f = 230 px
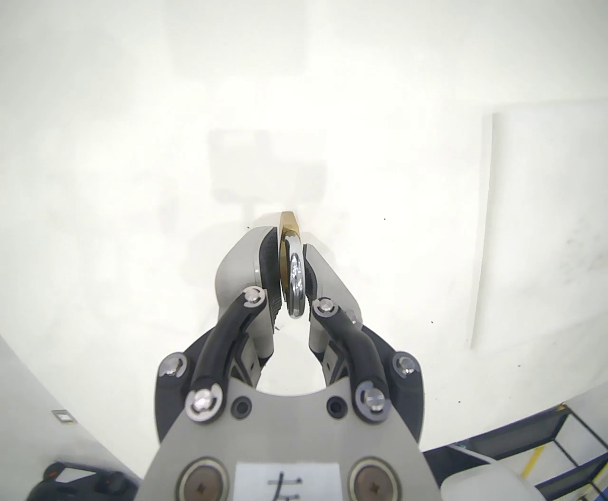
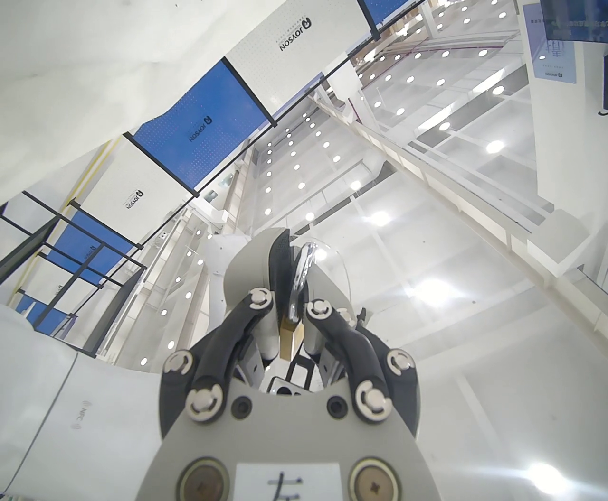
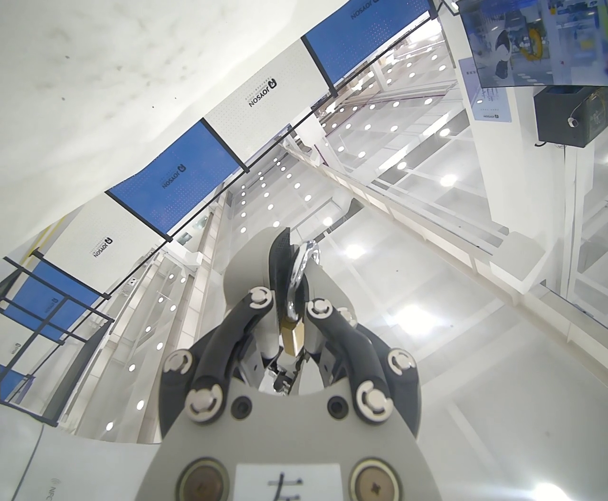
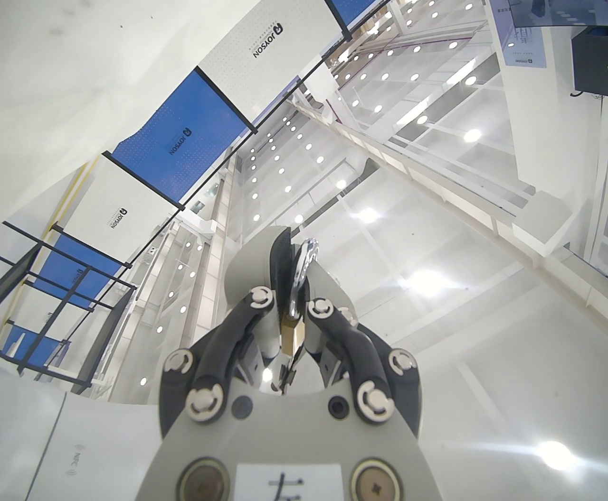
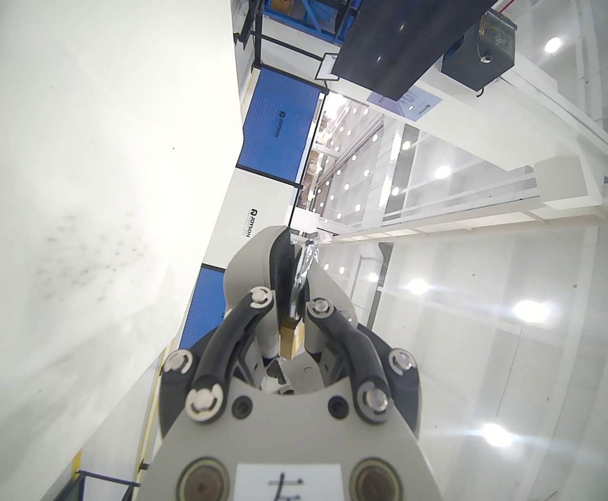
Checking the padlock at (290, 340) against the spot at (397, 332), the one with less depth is the padlock at (290, 340).
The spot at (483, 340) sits 4.270 m from the camera.
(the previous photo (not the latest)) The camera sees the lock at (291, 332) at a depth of 0.118 m.
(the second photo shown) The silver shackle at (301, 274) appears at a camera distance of 0.117 m.
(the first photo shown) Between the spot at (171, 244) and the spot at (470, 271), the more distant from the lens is the spot at (470, 271).
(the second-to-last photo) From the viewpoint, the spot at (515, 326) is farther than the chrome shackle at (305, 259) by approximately 3.894 m.
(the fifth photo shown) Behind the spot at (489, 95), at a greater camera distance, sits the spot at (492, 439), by 0.972 m.
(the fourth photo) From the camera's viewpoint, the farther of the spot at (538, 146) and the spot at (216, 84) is the spot at (538, 146).
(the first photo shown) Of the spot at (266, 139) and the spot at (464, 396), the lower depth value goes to the spot at (266, 139).
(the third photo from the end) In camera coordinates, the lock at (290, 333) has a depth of 0.125 m.
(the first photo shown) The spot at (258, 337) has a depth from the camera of 0.093 m.
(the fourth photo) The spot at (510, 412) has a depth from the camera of 3.589 m.
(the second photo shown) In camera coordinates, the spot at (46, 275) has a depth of 3.440 m.
